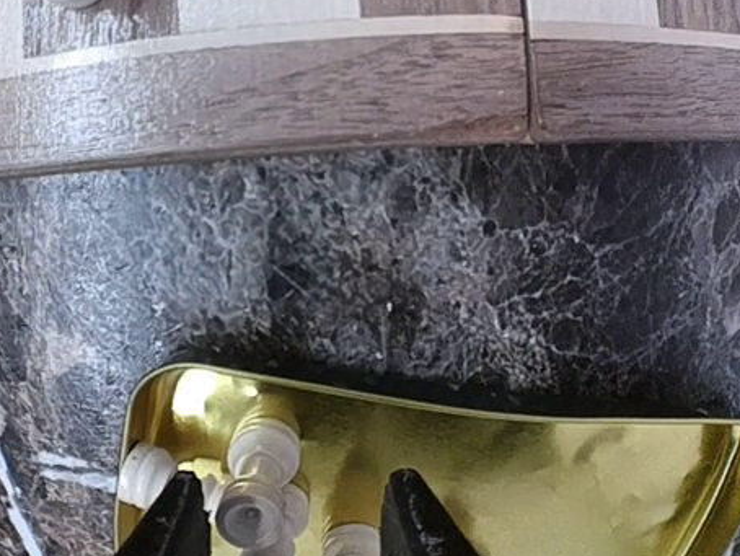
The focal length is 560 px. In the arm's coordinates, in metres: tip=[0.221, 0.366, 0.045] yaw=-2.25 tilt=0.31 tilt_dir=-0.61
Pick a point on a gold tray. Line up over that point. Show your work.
Gold tray: at (569, 473)
Going straight down, the gripper lands at: (297, 436)
Gap right in the picture ≈ 0.071 m
Gap up in the picture ≈ -0.020 m
Picture right, in the arm's axes = (cos(yaw), sin(yaw)) = (cos(-2.25), sin(-2.25)) = (-0.628, -0.778)
Picture up, in the arm's axes = (-sin(yaw), cos(yaw)) = (0.778, -0.628)
Move = gap right * picture right + gap up * picture up = 0.071 * (-0.628, -0.778) + (-0.020) * (0.778, -0.628) = (-0.060, -0.043) m
New position = tip + move = (0.221, 0.366) + (-0.060, -0.043) = (0.161, 0.323) m
Distance to move = sqrt((-0.060)^2 + (-0.043)^2) = 0.074 m
Lined up already (within 0.02 m)? 0.074 >= 0.02, so no
